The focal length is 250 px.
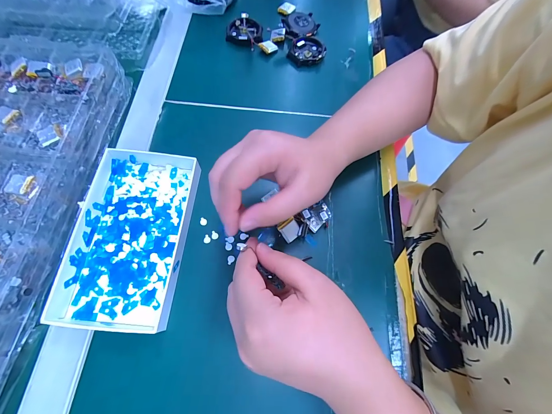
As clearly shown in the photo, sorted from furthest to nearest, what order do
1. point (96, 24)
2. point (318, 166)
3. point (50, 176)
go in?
point (96, 24)
point (50, 176)
point (318, 166)

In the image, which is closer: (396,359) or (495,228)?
(495,228)

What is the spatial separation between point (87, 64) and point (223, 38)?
0.611ft

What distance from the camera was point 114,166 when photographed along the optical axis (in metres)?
0.287

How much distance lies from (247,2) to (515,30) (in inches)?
14.78

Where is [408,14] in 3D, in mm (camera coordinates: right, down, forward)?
(325, -470, 618)

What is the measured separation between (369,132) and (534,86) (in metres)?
0.120

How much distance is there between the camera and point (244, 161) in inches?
7.10

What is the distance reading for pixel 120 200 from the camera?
10.89 inches

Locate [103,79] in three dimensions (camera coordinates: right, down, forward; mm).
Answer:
(-200, -148, 295)

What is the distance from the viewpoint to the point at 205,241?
271mm

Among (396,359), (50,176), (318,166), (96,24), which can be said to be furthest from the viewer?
(96,24)

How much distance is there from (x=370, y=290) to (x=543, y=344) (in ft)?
0.402

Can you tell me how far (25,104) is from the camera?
0.287 meters

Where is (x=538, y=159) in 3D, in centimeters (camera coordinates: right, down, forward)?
(19.6, -3.5, 18.9)

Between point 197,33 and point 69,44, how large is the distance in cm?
16.0

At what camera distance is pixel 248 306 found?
15.1 centimetres

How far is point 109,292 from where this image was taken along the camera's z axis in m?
0.247

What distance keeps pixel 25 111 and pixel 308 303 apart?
0.368 metres

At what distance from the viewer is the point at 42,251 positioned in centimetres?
25.3

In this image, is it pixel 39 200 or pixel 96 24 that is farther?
pixel 96 24

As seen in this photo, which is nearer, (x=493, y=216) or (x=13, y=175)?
(x=493, y=216)

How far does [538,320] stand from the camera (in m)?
0.181
